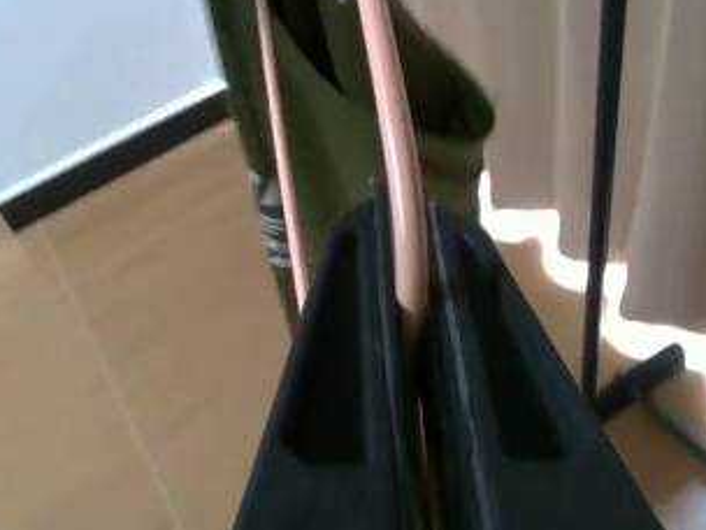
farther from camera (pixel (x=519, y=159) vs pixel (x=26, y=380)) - pixel (x=26, y=380)
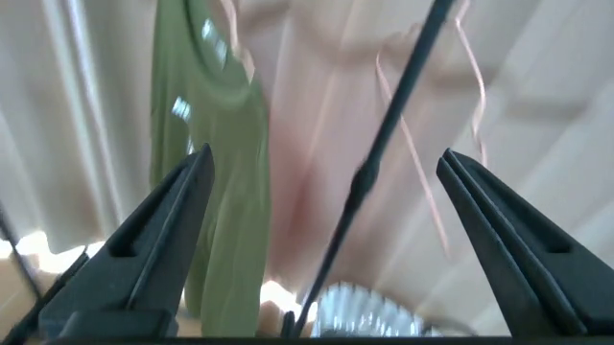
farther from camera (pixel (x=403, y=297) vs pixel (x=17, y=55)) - pixel (x=403, y=297)
